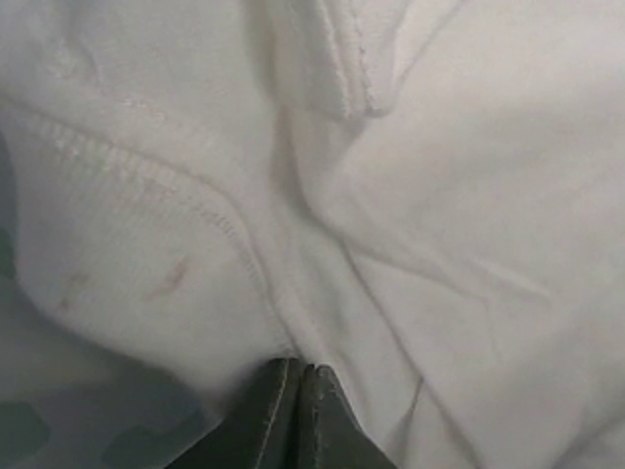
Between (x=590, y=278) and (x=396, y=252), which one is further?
(x=590, y=278)

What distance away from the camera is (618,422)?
22.2cm

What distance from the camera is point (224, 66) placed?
9.9cm

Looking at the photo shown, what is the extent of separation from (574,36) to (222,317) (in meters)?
0.08

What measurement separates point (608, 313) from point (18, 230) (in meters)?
0.15

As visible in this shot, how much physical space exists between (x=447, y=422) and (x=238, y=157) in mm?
97

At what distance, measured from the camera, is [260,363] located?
132 millimetres

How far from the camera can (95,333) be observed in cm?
10.0

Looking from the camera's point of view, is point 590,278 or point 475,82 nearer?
point 475,82

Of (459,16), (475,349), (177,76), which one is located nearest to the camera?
(177,76)

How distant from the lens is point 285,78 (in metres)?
0.10

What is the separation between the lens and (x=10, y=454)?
0.410 ft

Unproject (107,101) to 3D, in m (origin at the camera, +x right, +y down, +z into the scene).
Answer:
(-0.024, -0.016, 0.092)

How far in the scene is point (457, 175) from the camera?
0.472 feet

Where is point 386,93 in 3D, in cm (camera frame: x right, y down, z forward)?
(1.0, -1.9, 10.3)

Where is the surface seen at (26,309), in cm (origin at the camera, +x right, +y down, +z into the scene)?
(-4.3, 1.1, 11.7)

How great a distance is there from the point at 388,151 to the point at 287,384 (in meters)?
0.04

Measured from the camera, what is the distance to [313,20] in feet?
0.31

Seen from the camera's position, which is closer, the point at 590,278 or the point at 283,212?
the point at 283,212

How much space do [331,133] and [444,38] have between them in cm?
2.7

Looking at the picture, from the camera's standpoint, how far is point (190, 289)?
107 mm

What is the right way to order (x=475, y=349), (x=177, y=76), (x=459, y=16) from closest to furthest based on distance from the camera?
(x=177, y=76) < (x=459, y=16) < (x=475, y=349)

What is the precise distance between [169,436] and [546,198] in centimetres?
9.0
